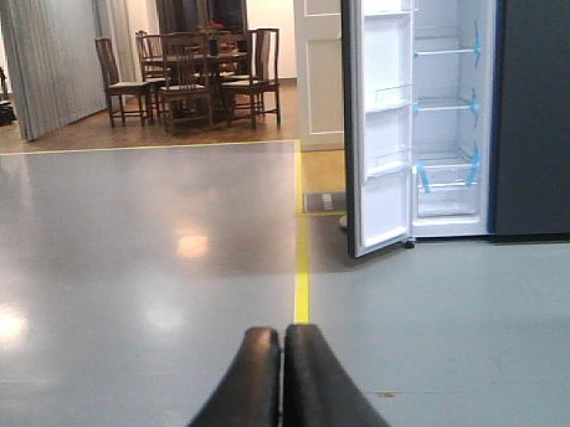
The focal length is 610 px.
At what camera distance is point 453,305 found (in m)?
2.232

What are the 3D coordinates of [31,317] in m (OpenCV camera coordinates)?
(-0.962, 0.394, 2.337)

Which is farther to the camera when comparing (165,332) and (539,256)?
(539,256)

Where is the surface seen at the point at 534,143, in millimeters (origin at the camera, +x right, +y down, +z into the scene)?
(1074, -302, 2671)

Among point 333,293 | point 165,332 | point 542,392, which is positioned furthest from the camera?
point 333,293

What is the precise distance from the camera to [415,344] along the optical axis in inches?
77.80

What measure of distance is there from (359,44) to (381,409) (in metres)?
1.362

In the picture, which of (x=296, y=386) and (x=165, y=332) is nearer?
(x=296, y=386)

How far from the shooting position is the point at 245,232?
317.4cm

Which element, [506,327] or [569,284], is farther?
[569,284]

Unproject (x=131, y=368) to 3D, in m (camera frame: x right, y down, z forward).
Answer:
(-0.483, 0.486, 1.928)

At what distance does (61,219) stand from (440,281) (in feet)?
7.465

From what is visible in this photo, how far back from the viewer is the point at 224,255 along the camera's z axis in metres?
2.859

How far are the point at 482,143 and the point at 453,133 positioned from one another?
0.413 metres

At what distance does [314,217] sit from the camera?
3349 millimetres

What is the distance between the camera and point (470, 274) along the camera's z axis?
249.0cm

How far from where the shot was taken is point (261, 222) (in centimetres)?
332.7

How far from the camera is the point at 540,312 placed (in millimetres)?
2153

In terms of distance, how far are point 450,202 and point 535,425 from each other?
145.1 cm

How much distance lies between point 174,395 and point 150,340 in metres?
0.366

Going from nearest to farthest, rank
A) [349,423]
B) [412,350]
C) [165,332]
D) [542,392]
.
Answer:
[349,423], [542,392], [412,350], [165,332]

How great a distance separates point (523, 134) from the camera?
8.738 ft

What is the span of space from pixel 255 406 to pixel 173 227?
329.0 cm
